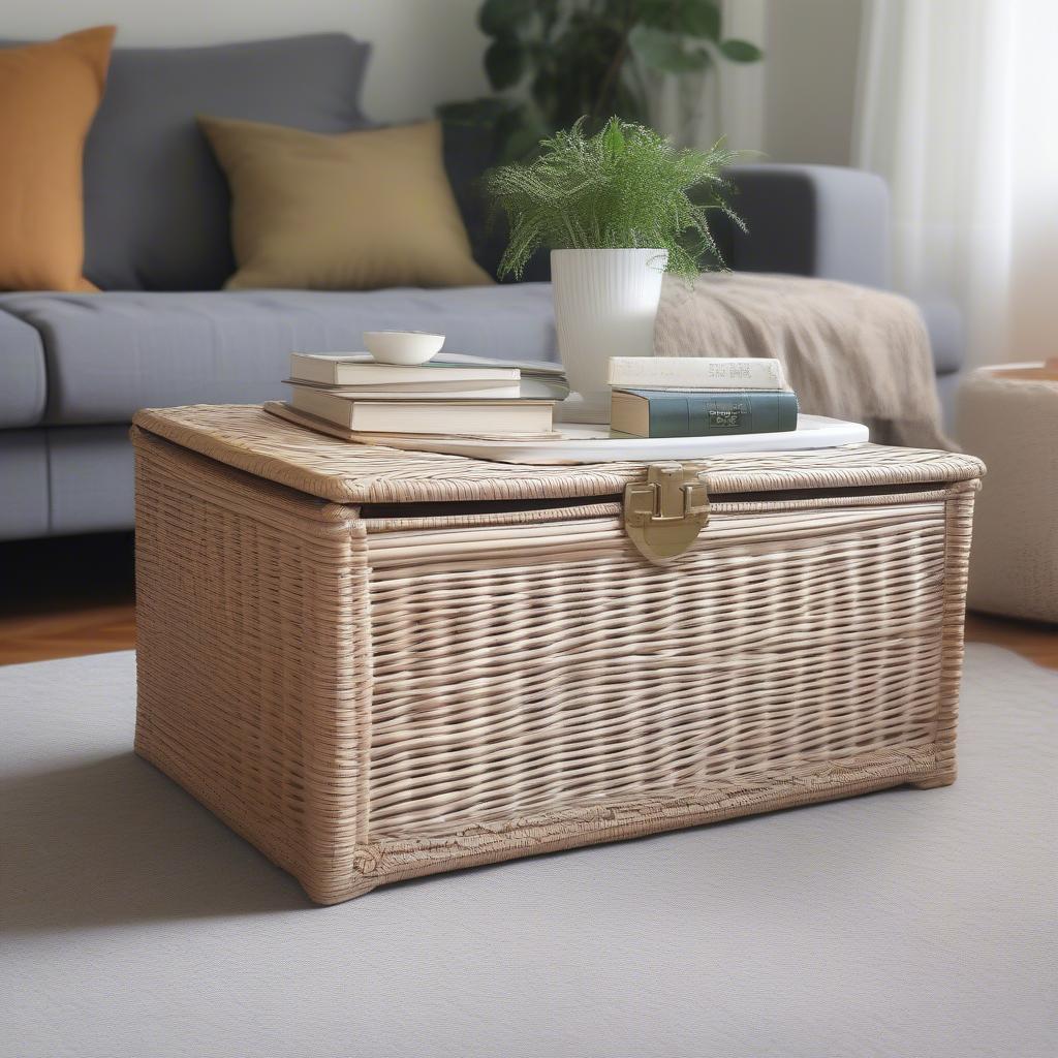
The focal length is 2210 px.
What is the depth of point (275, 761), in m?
2.231
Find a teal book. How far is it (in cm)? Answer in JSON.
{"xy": [701, 412], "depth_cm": 237.2}
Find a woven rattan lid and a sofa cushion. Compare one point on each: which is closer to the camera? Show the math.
Woven rattan lid: pixel (508, 480), depth ~ 219.7 cm
Sofa cushion: pixel (176, 158), depth ~ 391.0 cm
Comparison: 219.7 < 391.0
Closer: woven rattan lid
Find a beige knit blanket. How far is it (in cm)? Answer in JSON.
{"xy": [814, 345], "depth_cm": 339.5}
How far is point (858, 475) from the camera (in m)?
2.368
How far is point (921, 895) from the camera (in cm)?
223.2
